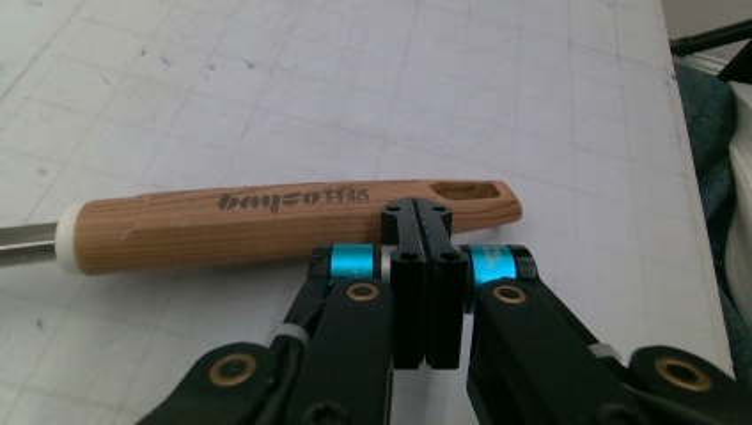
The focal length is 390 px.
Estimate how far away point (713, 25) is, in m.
1.23
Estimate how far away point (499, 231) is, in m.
0.13
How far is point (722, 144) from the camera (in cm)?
27.1
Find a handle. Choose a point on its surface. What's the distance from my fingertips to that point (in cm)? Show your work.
Where the fingertips would meet: pixel (409, 238), depth ≈ 11.4 cm
Handle: pixel (268, 220), depth ≈ 9.9 cm
Forward = object depth - fingertip depth = 9.9 - 11.4 = -1.5 cm
Right of the fingertips ≈ -3.7 cm
Down from the fingertips ≈ -0.5 cm
Straight-line distance = √(forward² + right² + down²) = √((-1.5)² + (-3.7)² + (-0.5)²) = 4.0 cm
